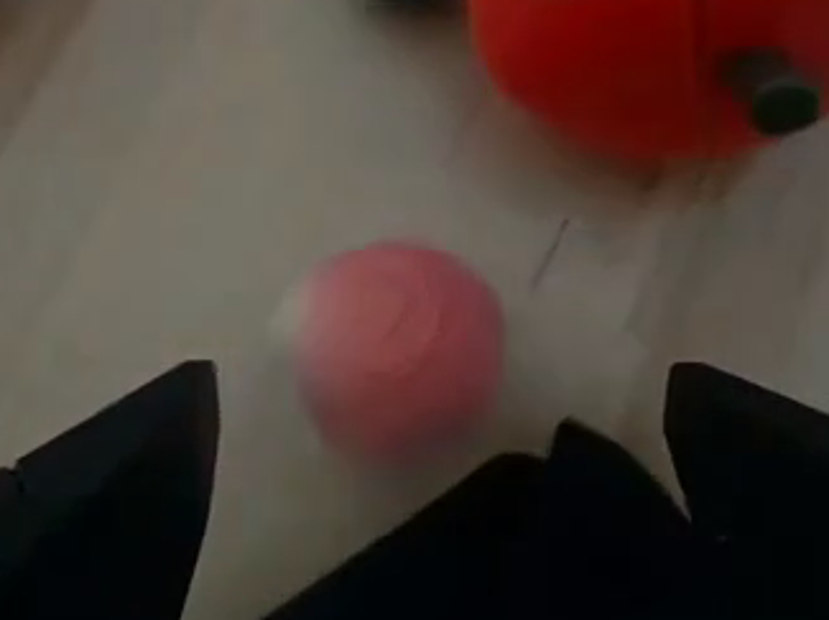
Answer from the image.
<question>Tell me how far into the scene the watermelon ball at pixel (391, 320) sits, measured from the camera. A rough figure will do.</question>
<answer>about 11 centimetres</answer>
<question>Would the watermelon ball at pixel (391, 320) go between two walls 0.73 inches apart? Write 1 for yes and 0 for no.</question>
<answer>0</answer>
